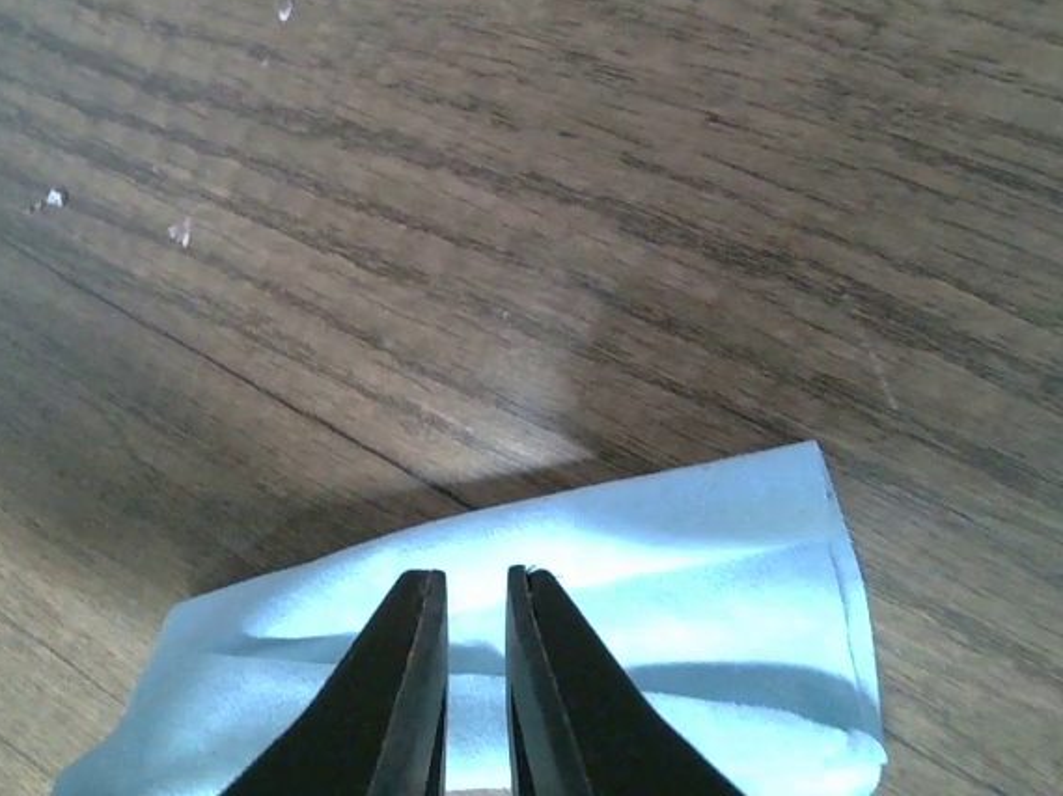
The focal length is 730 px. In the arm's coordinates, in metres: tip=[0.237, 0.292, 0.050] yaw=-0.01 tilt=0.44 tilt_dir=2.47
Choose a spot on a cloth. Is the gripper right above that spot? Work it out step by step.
Cloth: pixel (690, 554)
Going straight down, the gripper lands at: (539, 518)
Error right in the picture: about 0.025 m
Error up in the picture: about -0.004 m
Picture right, in the arm's axes = (cos(yaw), sin(yaw)) = (cos(-0.01), sin(-0.01)) = (1.000, -0.010)
Picture up, in the arm's axes = (-sin(yaw), cos(yaw)) = (0.010, 1.000)
Move = error right * picture right + error up * picture up = 0.025 * (1.000, -0.010) + (-0.004) * (0.010, 1.000) = (0.025, -0.004) m
Goal = tip + move = (0.237, 0.292) + (0.025, -0.004) = (0.262, 0.288) m
Distance to move = sqrt(0.025^2 + (-0.004)^2) = 0.025 m
Lined up (within 0.02 m)? 0.025 >= 0.02, so no
